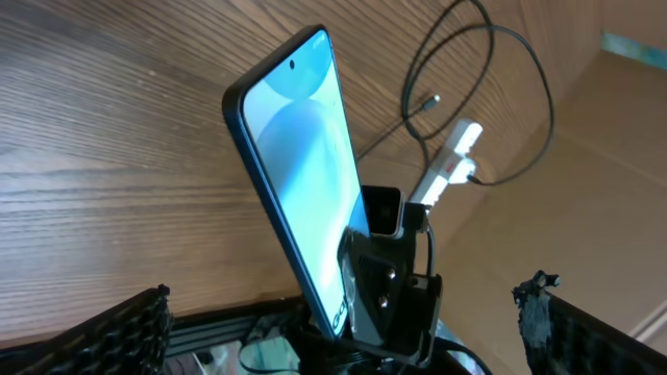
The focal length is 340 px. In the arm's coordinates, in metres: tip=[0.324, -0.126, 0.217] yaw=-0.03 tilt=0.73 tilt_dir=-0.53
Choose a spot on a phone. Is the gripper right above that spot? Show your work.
Phone: at (283, 109)
Where the gripper would land: (122, 45)
Gap right in the image ≈ 0.027 m
Gap up in the image ≈ 0.022 m (measured parallel to the ground, though from here the point appears below the landing spot)
Image right, in the arm's axes = (cos(yaw), sin(yaw)) = (cos(-0.03), sin(-0.03)) = (1.000, -0.030)
Image up, in the arm's axes = (-sin(yaw), cos(yaw)) = (0.030, 1.000)
Move = gap right × image right + gap up × image up = 0.027 × (1.000, -0.030) + 0.022 × (0.030, 1.000) = (0.028, 0.021) m
Target = tip + move = (0.324, -0.126) + (0.028, 0.021) = (0.352, -0.105) m
Distance to move = √(0.028² + 0.021²) = 0.035 m
Lined up (within 0.02 m)? 0.035 ≥ 0.02, so no
